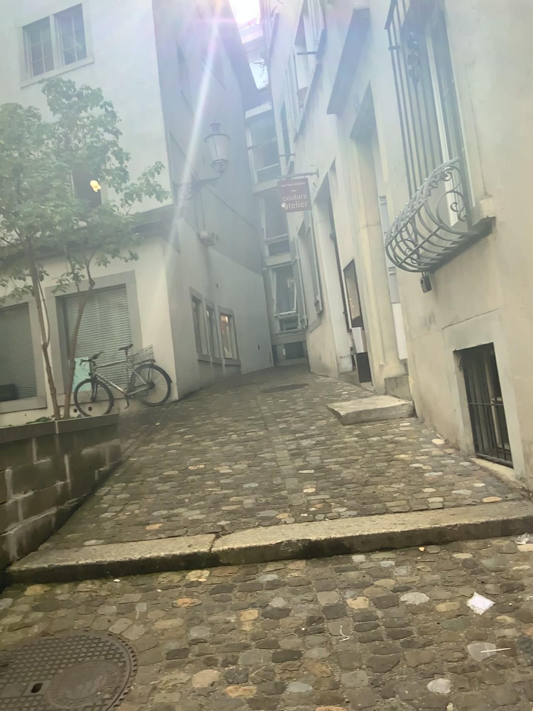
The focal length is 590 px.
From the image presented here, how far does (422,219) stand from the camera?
3.45 meters

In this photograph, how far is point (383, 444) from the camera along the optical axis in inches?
179

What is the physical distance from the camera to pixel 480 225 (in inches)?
130

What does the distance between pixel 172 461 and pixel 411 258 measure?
238 cm

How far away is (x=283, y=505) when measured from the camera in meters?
3.51

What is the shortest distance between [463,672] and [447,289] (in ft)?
8.77

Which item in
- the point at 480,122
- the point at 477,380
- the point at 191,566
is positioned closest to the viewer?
the point at 191,566

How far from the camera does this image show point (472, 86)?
3.20 metres

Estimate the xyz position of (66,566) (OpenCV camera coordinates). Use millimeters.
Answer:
(-1006, 1107, 3010)

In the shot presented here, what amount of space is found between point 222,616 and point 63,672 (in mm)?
640

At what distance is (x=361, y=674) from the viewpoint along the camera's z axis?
81.1 inches

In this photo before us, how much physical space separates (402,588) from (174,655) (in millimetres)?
985

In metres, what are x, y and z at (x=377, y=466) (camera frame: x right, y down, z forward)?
(0.76, 0.80, 4.03)

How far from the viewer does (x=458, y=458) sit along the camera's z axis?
405 centimetres

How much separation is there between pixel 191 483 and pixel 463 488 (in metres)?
1.80

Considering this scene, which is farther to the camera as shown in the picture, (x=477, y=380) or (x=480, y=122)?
(x=477, y=380)

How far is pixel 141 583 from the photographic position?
283 cm

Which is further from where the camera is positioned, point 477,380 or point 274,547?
point 477,380

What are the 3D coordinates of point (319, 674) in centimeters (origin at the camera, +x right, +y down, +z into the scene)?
(19, 114, 208)

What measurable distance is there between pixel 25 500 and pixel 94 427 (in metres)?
1.15

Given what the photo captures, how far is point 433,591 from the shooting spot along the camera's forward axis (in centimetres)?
250

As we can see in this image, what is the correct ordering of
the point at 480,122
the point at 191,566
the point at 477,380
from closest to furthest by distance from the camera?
the point at 191,566 < the point at 480,122 < the point at 477,380
